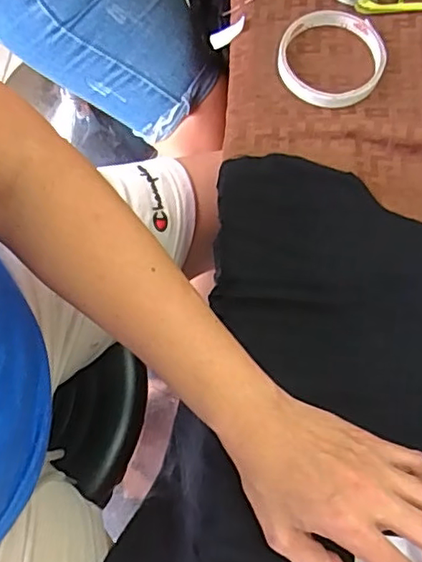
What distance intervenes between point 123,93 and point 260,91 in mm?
285

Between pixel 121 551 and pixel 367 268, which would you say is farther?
pixel 121 551

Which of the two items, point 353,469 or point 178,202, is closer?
point 353,469

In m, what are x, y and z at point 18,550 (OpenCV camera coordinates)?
(-0.156, 0.219, 0.461)

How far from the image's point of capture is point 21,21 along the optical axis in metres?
0.655

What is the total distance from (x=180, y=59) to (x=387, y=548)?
566 millimetres

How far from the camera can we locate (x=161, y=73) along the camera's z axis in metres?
0.671

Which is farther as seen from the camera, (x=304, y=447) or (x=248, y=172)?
(x=248, y=172)

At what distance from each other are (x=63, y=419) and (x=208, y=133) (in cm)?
38.7

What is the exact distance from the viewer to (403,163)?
0.444 meters

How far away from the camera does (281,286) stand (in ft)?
1.337

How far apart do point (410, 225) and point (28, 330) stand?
1.036 feet

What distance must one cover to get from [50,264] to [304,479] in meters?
0.202

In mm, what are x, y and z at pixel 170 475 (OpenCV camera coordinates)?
(-41, 198, 576)

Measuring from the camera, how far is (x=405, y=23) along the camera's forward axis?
472 millimetres

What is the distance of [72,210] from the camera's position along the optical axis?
32.9cm

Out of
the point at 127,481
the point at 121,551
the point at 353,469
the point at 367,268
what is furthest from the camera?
the point at 127,481

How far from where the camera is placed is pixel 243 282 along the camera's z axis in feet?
1.334

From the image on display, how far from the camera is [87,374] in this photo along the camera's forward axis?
575 mm

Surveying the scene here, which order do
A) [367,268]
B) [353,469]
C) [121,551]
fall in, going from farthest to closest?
[121,551], [367,268], [353,469]

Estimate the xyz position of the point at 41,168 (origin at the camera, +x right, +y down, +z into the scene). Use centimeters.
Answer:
(-9.8, -6.5, 32.8)

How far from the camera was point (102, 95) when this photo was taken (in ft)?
2.306

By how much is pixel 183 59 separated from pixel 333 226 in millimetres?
366
